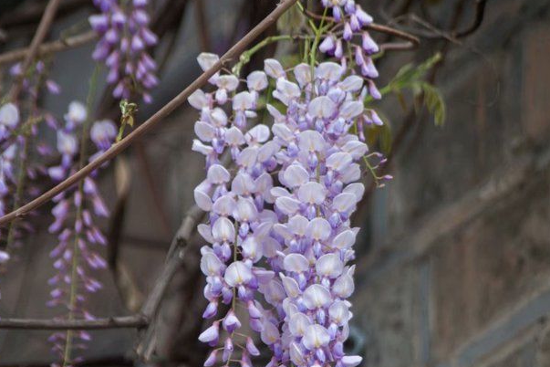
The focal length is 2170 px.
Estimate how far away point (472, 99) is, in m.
1.68
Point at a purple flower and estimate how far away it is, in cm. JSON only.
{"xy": [233, 212], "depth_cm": 125.6}
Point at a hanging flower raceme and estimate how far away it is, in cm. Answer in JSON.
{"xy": [312, 254], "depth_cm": 124.1}
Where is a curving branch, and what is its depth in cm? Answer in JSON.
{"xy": [13, 321], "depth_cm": 129.9}
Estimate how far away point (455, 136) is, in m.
1.67
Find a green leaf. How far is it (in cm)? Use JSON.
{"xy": [419, 88], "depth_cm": 145.8}
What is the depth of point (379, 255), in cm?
171.8
